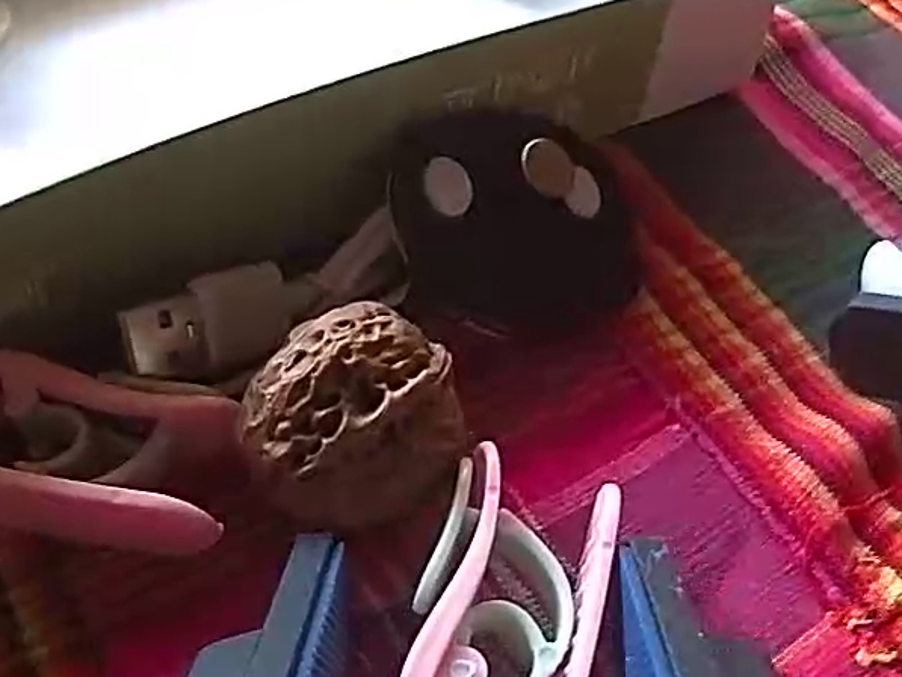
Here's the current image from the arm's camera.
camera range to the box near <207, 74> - 19.4 cm.
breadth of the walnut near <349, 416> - 2.9 cm.
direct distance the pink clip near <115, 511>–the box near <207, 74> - 11.4 cm.
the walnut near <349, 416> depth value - 11.8 cm.
